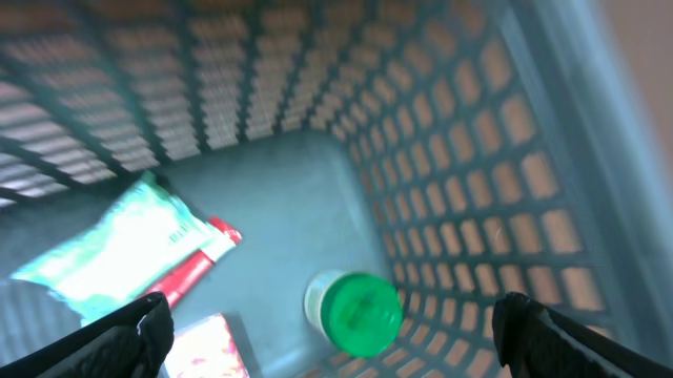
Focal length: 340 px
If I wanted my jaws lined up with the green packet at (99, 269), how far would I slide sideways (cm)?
18.9 cm left.
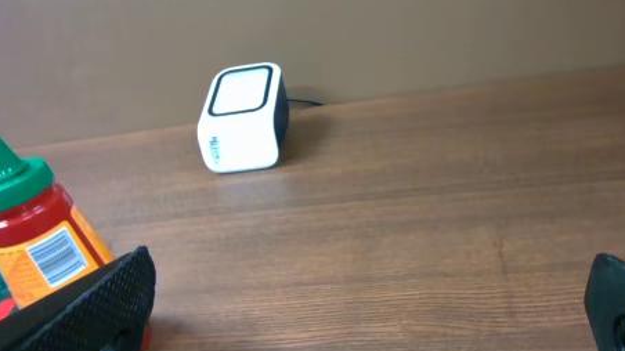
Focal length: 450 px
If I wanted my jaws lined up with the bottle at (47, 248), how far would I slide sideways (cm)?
18.3 cm left.
